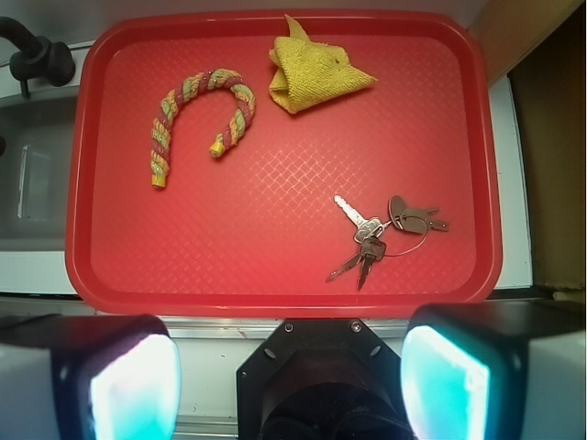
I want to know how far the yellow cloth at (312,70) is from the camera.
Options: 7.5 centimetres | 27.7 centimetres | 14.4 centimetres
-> 27.7 centimetres
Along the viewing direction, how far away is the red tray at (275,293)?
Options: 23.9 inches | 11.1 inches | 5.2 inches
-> 11.1 inches
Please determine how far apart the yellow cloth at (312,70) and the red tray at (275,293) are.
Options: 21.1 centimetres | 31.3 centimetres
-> 21.1 centimetres
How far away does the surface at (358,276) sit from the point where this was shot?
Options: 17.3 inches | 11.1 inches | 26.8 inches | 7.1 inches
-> 11.1 inches
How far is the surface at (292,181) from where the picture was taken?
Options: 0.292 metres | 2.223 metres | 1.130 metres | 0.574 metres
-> 0.292 metres
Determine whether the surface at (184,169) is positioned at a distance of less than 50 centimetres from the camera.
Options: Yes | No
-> Yes
